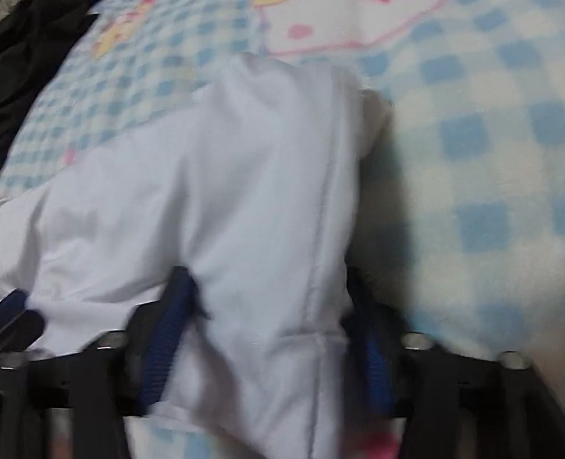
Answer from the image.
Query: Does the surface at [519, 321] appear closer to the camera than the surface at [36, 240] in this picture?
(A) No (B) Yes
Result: B
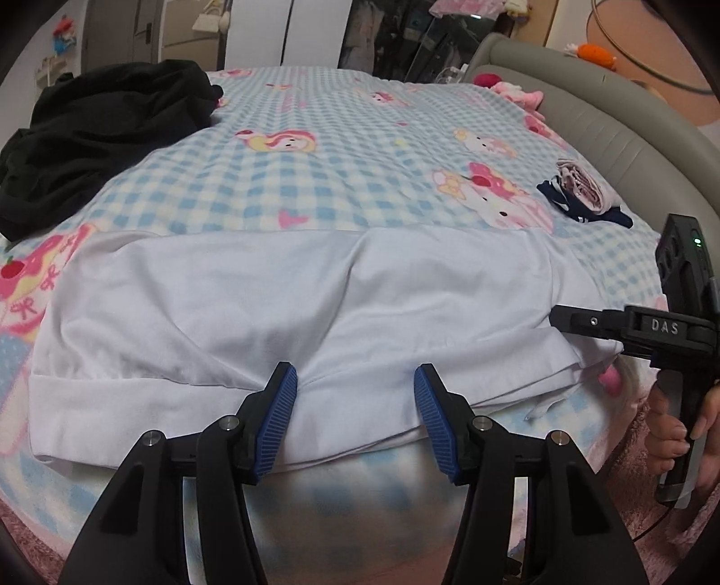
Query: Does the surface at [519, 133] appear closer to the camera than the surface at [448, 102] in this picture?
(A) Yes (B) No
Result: A
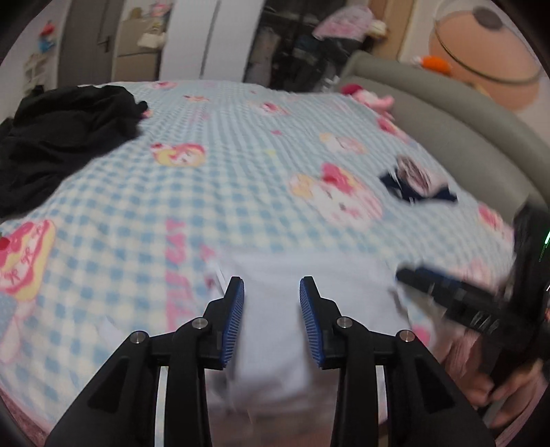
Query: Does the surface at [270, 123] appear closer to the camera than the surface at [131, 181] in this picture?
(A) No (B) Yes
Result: A
